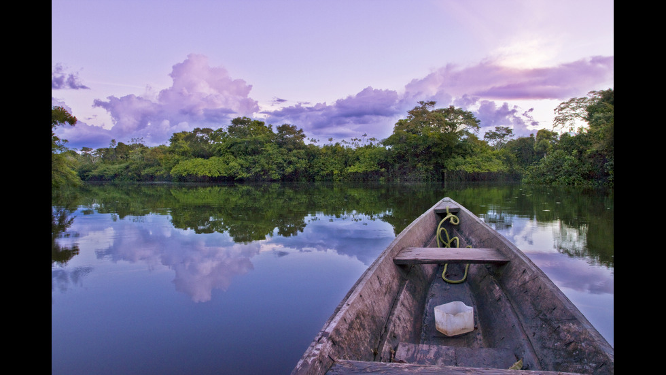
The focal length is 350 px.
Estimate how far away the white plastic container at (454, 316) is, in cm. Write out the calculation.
Edges: (434, 318), (474, 318)
True size ≈ 22.5 cm
Size in the image = 474 - 434 = 40 px
Depth = focal length * true size / size in the image = 350 * 22.5 / 40 = 196.9 cm
